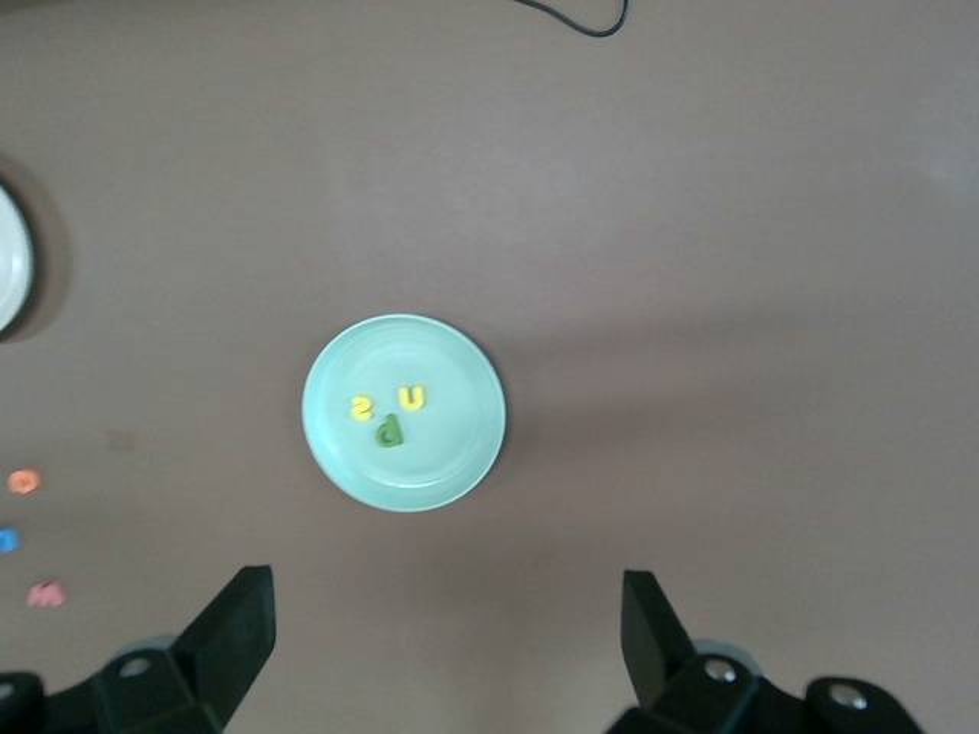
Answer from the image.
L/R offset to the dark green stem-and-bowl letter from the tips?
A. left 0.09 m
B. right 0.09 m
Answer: A
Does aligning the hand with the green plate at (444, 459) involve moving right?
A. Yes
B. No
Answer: B
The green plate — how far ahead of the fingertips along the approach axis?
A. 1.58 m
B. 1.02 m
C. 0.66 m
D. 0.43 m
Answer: D
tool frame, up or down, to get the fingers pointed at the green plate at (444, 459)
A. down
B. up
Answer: A
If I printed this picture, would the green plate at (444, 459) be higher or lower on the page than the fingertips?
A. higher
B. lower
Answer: A
